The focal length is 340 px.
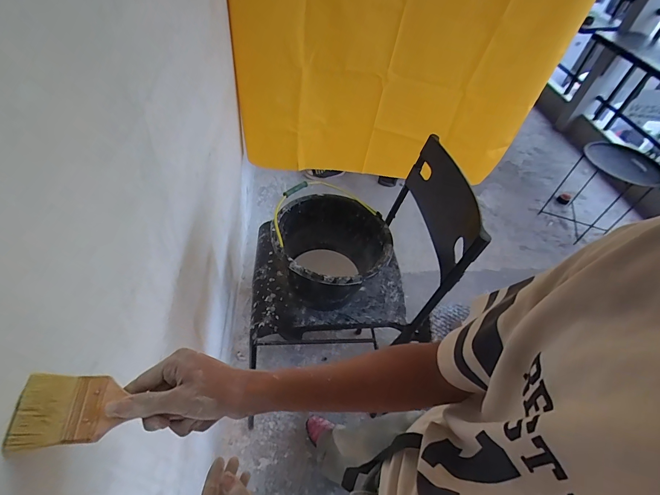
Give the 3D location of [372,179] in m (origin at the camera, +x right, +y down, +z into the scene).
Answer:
(0.263, -0.420, 2.102)

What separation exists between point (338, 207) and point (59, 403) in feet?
2.193

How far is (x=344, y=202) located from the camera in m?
0.857

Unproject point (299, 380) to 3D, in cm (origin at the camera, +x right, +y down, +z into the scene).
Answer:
(-3.3, 14.5, 36.7)

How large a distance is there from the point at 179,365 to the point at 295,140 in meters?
1.330

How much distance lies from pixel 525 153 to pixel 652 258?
2.688 m

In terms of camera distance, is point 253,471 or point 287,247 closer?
point 287,247

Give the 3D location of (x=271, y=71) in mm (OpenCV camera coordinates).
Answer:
(-226, -680, 1309)

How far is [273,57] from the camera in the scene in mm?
1265

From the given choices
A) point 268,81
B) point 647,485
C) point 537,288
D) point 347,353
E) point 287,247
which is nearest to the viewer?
point 647,485

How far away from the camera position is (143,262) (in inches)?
22.46

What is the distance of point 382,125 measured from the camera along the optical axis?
5.179 ft

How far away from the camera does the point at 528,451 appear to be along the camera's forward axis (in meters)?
0.221

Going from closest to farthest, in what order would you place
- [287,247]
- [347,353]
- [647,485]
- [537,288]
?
[647,485]
[537,288]
[287,247]
[347,353]

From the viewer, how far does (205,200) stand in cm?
99.0

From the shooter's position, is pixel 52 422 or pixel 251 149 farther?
pixel 251 149

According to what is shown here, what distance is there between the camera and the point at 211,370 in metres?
0.345

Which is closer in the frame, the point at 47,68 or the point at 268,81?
the point at 47,68

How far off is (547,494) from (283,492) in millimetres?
1188

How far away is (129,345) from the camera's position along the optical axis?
518mm

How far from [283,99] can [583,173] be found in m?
2.170

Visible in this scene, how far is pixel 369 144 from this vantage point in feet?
5.407

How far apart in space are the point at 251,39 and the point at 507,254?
5.260 feet
